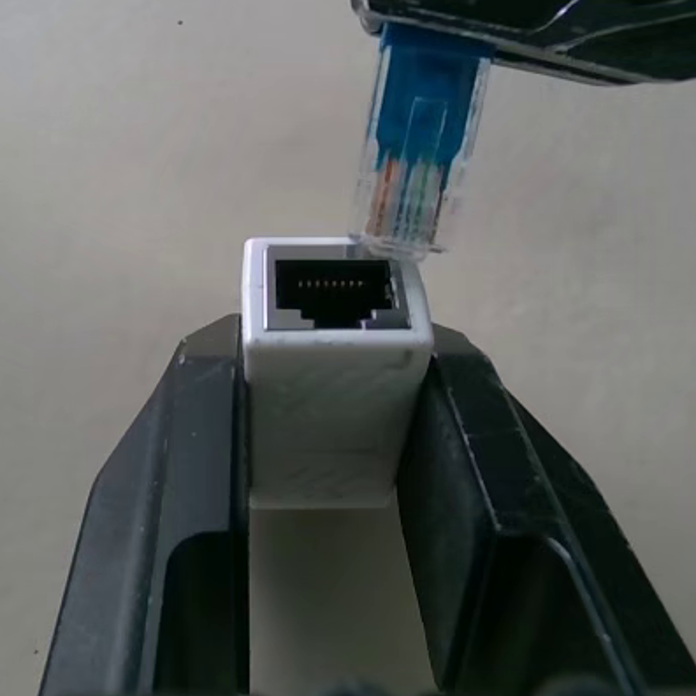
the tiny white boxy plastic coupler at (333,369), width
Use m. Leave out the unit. 0.020
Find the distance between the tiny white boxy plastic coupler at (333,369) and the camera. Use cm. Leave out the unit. 7.6
